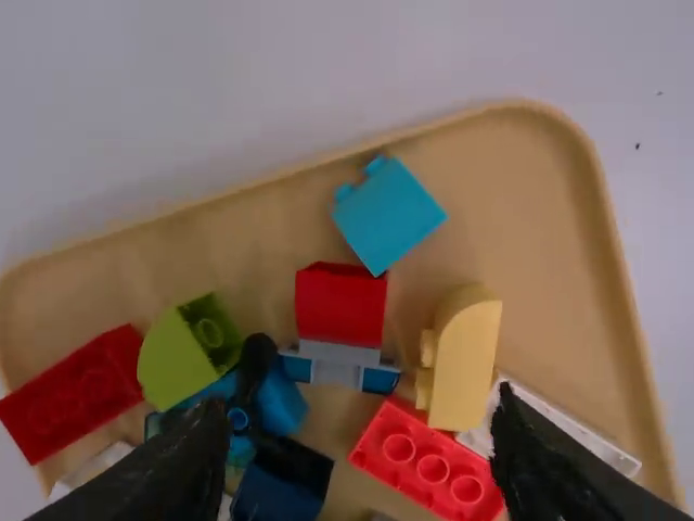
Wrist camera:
Q1. To aim at the pinkish-red brick @ 428,461, where should the TCP go, across and up or down?
A1. To center the pinkish-red brick @ 428,461 on the tool axis, the gripper moves 0.030 m to the right and 0.078 m down.

Q2. Estimate the distance between the fingertips and the curved yellow block @ 466,358.
A2. From the end effector fingertips to the curved yellow block @ 466,358 it is 0.064 m.

Q3. How far forward, along the gripper's axis, is the pinkish-red brick @ 428,461 from the tips of the jaws?
A3. The approach depth from the fingertips to the pinkish-red brick @ 428,461 is about 0.051 m.

